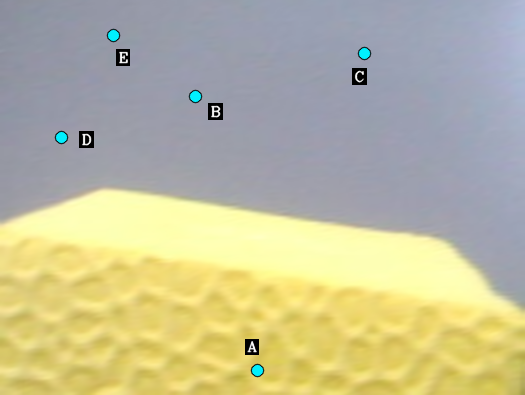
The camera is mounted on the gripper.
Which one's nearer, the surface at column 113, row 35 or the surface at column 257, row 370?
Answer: surface at column 257, row 370
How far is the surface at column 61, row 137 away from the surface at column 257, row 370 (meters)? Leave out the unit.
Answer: 1.8
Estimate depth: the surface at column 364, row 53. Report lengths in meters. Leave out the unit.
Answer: 2.1
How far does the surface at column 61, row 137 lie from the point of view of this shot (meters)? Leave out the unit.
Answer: 1.8
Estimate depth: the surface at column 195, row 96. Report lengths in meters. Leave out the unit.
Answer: 1.9
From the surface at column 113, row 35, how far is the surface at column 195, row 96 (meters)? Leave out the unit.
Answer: 0.3
